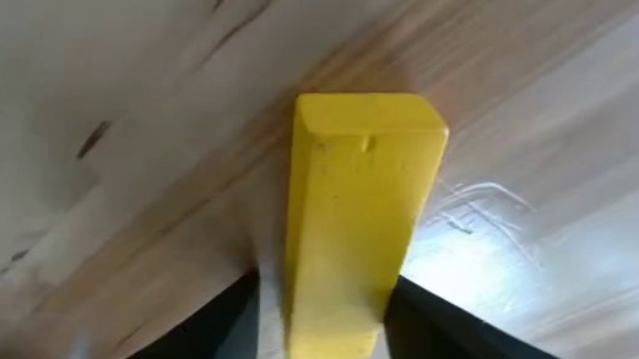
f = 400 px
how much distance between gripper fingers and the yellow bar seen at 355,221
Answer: 0.036 meters.
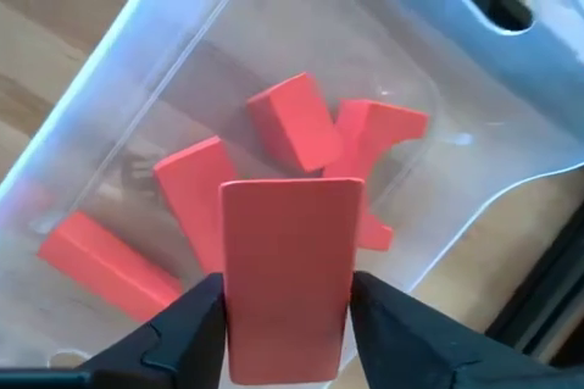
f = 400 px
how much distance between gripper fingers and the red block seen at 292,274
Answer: 0.019 meters.
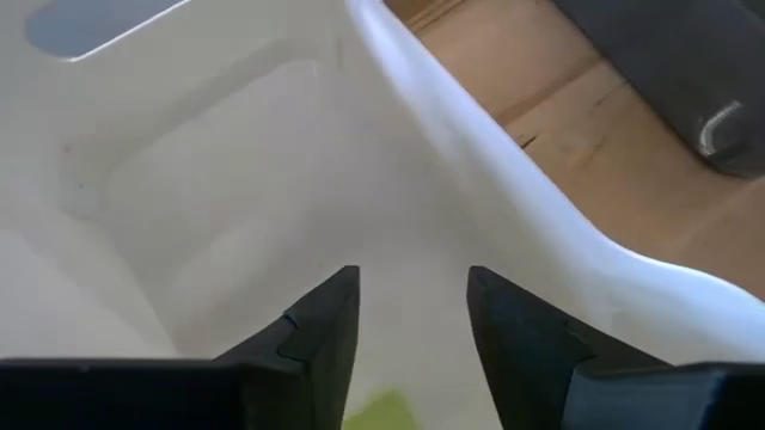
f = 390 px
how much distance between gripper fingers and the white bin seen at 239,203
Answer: 0.091 meters.
